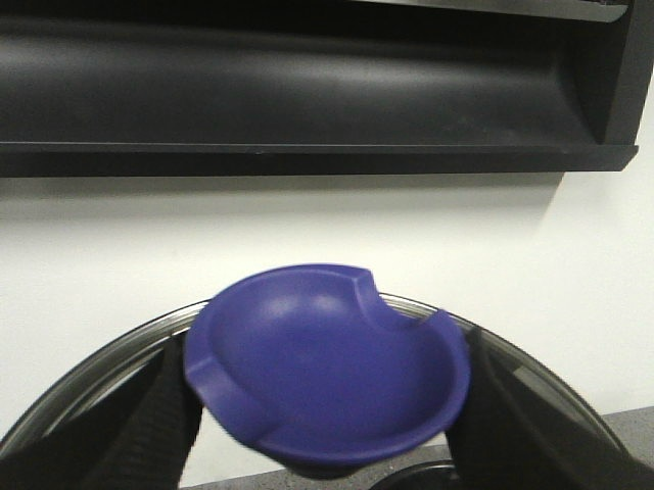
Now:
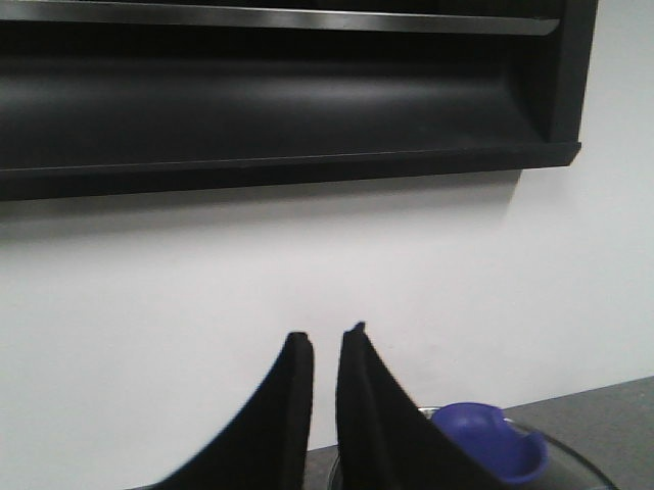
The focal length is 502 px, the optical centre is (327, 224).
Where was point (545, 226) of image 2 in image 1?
[585, 235]
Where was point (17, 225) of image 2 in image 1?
[8, 204]
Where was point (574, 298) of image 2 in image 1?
[610, 315]
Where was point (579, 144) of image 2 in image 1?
[636, 147]
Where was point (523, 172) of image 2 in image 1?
[565, 175]
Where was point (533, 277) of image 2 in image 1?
[568, 290]
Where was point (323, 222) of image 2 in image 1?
[343, 218]
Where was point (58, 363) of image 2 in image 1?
[48, 357]
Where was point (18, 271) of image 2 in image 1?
[8, 254]
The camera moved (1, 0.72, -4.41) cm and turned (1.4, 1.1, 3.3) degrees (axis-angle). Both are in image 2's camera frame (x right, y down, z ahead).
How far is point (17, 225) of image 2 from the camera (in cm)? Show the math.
Match in image 1: (8, 204)
Lens distortion: small
With the camera's turn undone = (8, 204) rotated by (-1.4, -1.1, -3.3) degrees = (-6, 235)
Shift in x = -6 - 17 = -23 px
Pixels from centre = -6 - 327 = -333 px
Depth = (focal length * move right - pixels from centre * move ahead) / shift = (502 * 1 - (-333) * (-4.41)) / (-23) = (502 - 1468.53) / (-23) = -966.53 / (-23) = 42.0 cm
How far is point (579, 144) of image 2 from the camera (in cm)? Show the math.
Match in image 1: (636, 147)
Lens distortion: small
With the camera's turn undone = (636, 147) rotated by (-1.4, -1.1, -3.3) degrees = (617, 143)
Shift in x = 617 - 579 = 38 px
Pixels from centre = 617 - 327 = 290 px
Depth = (focal length * move right - pixels from centre * move ahead) / shift = (502 * 1 - 290 * (-4.41)) / 38 = (502 - (-1278.9)) / 38 = 1780.9 / 38 = 46.9 cm
